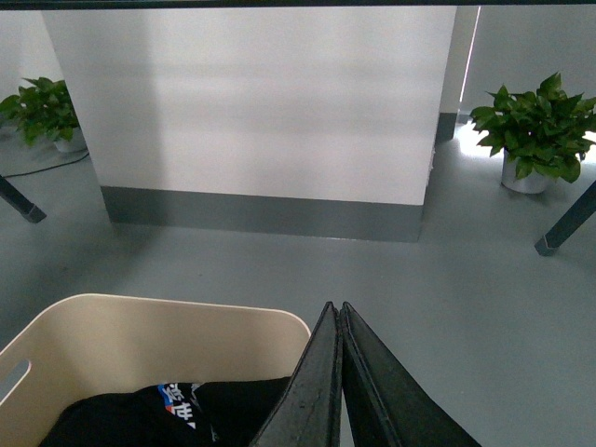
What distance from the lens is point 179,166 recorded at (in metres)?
0.96

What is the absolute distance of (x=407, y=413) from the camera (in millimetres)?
63

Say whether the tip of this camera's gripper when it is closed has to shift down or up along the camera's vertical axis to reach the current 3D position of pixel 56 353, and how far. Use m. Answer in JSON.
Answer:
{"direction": "down", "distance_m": 0.134}

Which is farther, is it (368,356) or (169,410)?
(169,410)

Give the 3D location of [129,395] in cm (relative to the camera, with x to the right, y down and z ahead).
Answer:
(-23.1, 23.0, 50.5)

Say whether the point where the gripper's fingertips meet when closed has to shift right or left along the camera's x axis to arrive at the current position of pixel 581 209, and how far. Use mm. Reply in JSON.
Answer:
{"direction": "right", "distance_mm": 633}

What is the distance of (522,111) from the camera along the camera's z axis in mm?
1132

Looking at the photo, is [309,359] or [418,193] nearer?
[309,359]

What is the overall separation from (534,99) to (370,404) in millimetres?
1386

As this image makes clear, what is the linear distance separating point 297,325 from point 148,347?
0.22 m

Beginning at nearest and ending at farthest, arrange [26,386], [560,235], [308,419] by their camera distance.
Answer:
[308,419] → [26,386] → [560,235]

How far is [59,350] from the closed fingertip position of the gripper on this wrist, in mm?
494

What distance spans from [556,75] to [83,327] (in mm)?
1406

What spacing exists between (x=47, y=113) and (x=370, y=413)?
163.8 centimetres

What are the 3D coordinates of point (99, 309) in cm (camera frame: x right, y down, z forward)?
(-25.4, 10.4, 47.0)

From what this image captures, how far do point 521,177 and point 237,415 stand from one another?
1.11 metres

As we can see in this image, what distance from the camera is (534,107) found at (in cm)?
113.1

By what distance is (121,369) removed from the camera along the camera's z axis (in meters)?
0.52

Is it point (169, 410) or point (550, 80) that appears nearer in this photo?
point (169, 410)

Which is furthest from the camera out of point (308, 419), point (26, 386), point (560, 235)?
point (560, 235)

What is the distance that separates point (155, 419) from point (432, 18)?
0.84m

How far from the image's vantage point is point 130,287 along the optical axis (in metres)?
0.86

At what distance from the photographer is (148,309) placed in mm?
465

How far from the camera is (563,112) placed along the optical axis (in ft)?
3.66

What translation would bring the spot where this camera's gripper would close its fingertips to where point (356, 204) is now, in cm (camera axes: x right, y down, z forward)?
(14.4, -8.4, 86.9)

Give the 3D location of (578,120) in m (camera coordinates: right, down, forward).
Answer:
(0.854, -0.328, 1.118)

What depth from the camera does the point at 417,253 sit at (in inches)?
38.57
